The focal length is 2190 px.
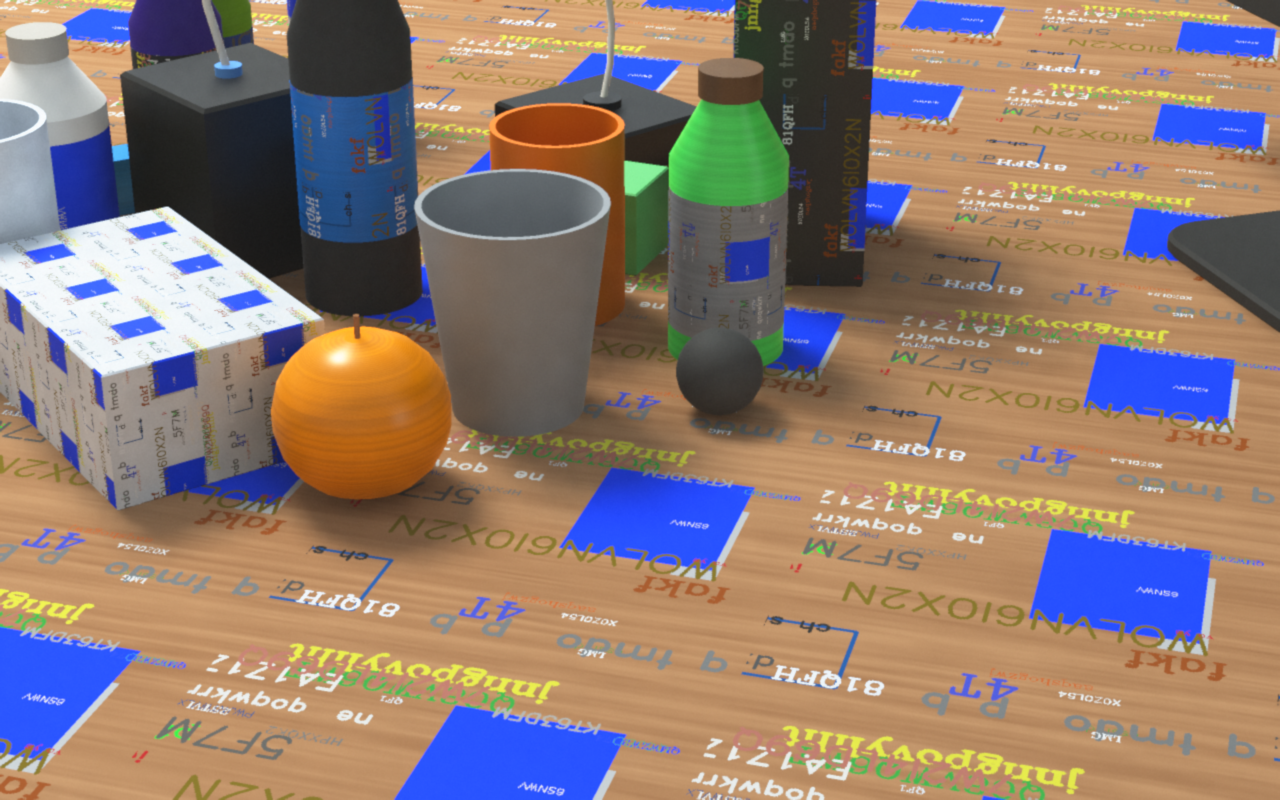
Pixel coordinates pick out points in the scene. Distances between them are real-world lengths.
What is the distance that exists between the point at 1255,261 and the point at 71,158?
24.07 inches

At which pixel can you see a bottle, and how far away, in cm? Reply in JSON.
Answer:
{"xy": [728, 214], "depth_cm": 100.9}

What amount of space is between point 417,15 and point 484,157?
306mm

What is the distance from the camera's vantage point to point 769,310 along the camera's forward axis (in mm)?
1040

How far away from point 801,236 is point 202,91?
313mm

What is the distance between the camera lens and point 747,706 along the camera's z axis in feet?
2.60

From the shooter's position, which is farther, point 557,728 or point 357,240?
point 357,240

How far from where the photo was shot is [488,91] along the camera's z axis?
1.42 meters

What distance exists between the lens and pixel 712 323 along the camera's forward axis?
40.74 inches

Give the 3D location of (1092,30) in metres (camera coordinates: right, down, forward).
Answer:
(0.319, -0.260, 1.546)

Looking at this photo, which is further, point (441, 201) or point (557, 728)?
point (441, 201)

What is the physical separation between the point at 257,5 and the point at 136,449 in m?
0.76

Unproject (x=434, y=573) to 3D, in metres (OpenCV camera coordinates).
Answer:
(-0.082, 0.069, 0.877)

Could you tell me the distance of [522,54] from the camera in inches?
58.87

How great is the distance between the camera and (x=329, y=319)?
109.9cm

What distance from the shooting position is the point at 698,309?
1.03 meters

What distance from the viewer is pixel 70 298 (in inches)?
37.98

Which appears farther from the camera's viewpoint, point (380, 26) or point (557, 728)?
point (380, 26)

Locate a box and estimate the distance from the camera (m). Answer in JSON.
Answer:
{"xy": [146, 352], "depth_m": 0.914}
